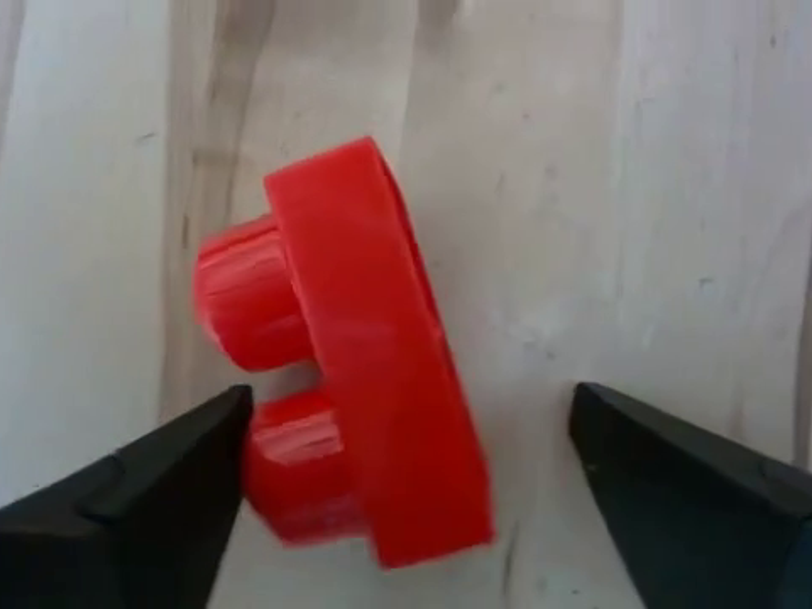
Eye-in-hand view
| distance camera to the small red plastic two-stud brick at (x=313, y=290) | 0.08m. |
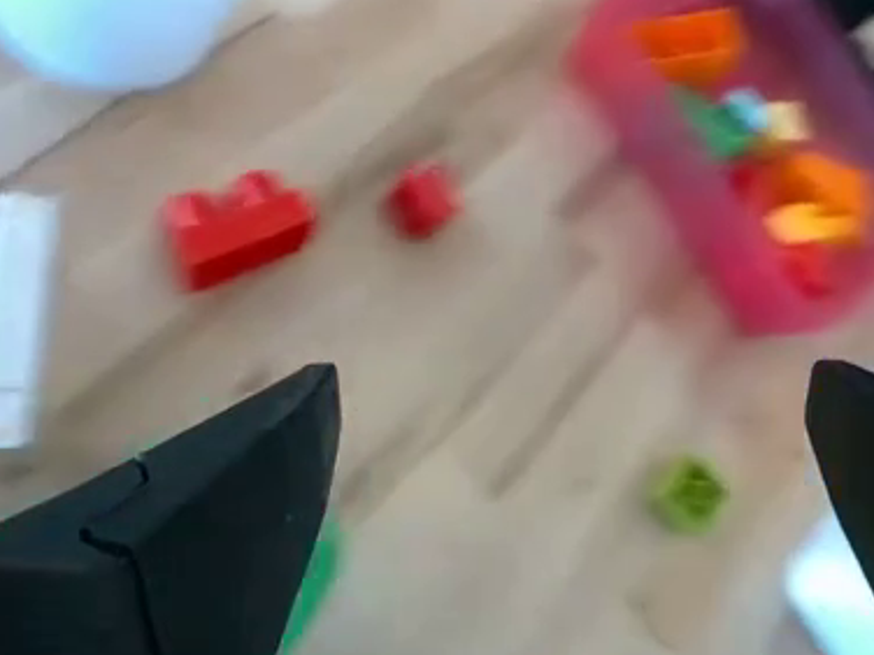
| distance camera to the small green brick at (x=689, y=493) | 0.41m. |
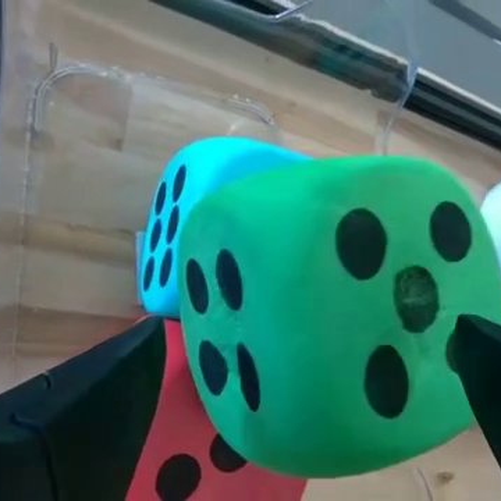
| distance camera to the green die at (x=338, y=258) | 0.10m. |
